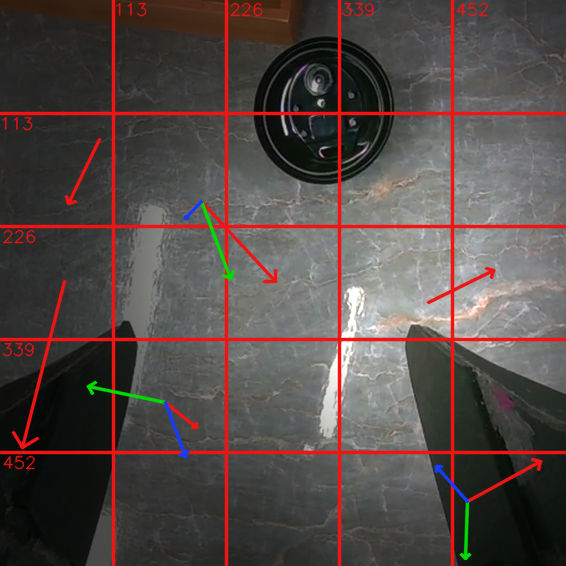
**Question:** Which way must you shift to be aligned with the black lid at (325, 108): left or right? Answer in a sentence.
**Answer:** Relative to my fingers, the black lid at (325, 108) is on my right.

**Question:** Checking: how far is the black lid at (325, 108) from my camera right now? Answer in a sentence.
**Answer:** The z-distance from the camera to the black lid at (325, 108) is 324 millimeters.

